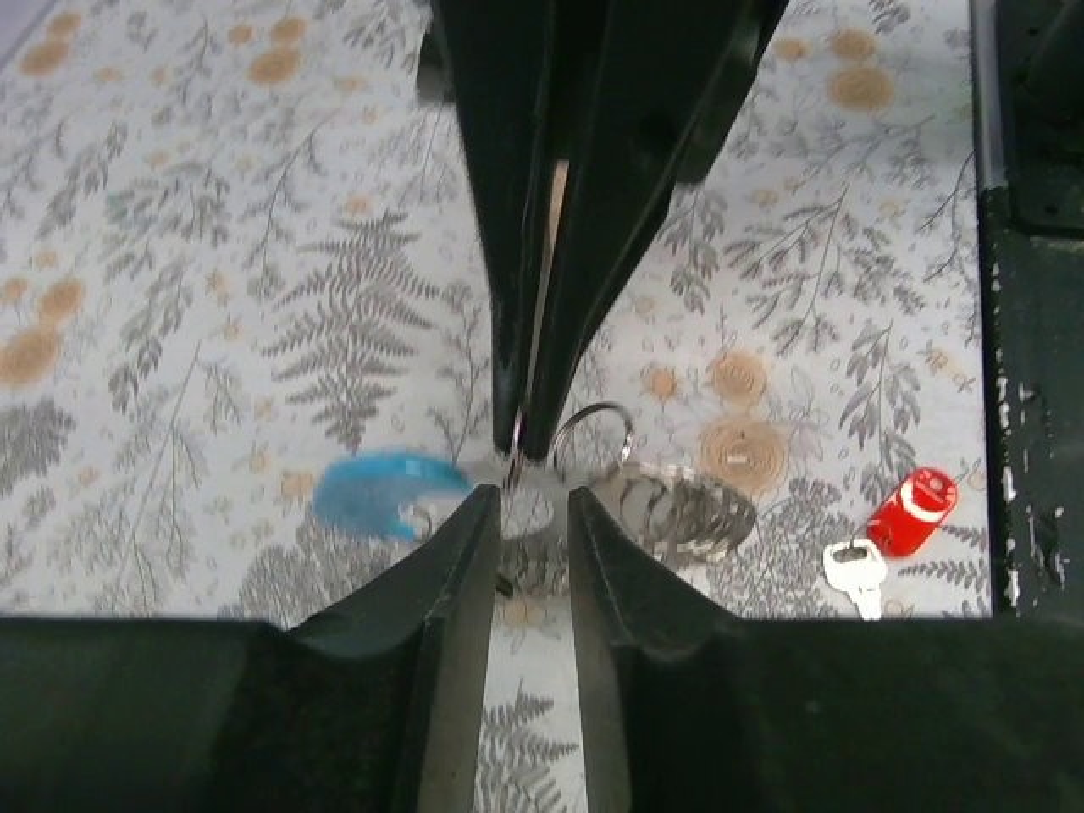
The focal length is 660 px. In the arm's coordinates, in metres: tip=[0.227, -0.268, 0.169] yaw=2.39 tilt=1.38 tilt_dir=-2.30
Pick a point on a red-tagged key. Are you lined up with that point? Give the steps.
Red-tagged key: at (923, 498)
Going straight down, the gripper lands at: (574, 629)
Gap right in the picture ≈ 0.156 m
Gap up in the picture ≈ 0.050 m
Picture right, in the arm's axes = (cos(yaw), sin(yaw)) = (cos(2.39), sin(2.39)) = (-0.731, 0.683)
Picture up, in the arm's axes = (-sin(yaw), cos(yaw)) = (-0.683, -0.731)
Move = gap right × picture right + gap up × picture up = 0.156 × (-0.731, 0.683) + 0.050 × (-0.683, -0.731) = (-0.148, 0.070) m
New position = tip + move = (0.227, -0.268) + (-0.148, 0.070) = (0.079, -0.198) m
Distance to move = √((-0.148)² + 0.070²) = 0.164 m
Lined up (within 0.02 m)? 0.164 ≥ 0.02, so no
